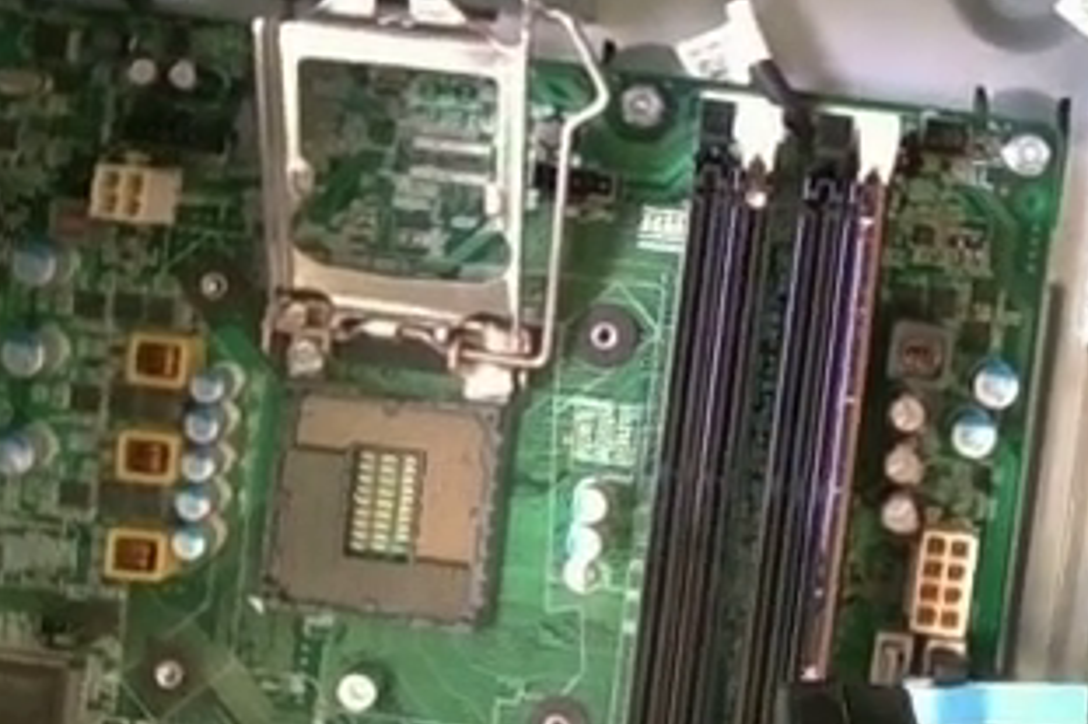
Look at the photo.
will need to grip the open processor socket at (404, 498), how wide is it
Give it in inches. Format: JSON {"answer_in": 1.6}
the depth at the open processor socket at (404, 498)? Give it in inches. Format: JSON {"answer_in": 10.3}
